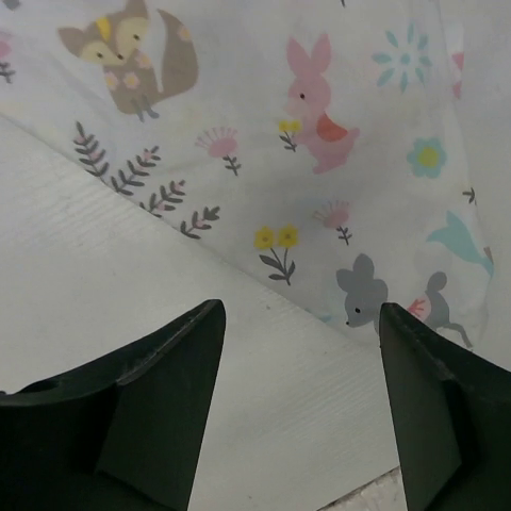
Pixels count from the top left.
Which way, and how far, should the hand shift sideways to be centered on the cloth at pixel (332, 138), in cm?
1.4 centimeters to the right.
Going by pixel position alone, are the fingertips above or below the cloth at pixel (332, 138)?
Below.
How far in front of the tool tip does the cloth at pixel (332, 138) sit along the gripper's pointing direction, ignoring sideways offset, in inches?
5.7 inches.
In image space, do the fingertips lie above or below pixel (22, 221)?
Below.
